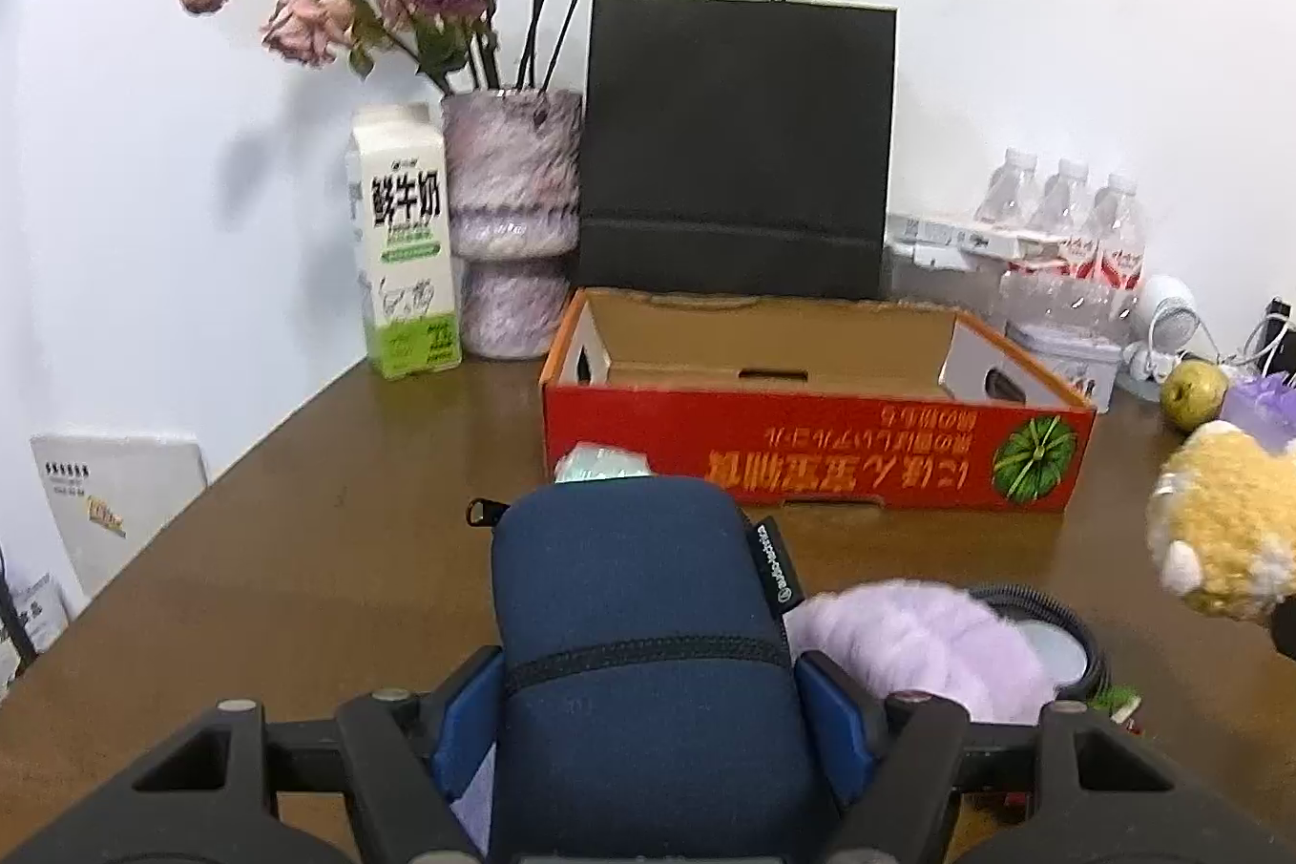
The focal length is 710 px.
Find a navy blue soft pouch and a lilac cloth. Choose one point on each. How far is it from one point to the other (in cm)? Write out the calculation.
Navy blue soft pouch: at (650, 724), depth ≈ 12.7 cm
Lilac cloth: at (899, 633), depth ≈ 21.1 cm
Offset in the image plane ≈ 7.8 cm
Depth offset = 21.1 − 12.7 = 8.4 cm
Straight-line distance = √(offset in the image plane² + depth offset²) = √(7.8² + 8.4²) = 11.5 cm
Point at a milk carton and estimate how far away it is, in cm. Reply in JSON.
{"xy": [396, 158], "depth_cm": 50.0}
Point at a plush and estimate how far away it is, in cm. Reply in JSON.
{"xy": [1243, 525], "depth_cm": 15.1}
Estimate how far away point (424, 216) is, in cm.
53.4
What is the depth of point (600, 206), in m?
0.557
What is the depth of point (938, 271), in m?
0.552
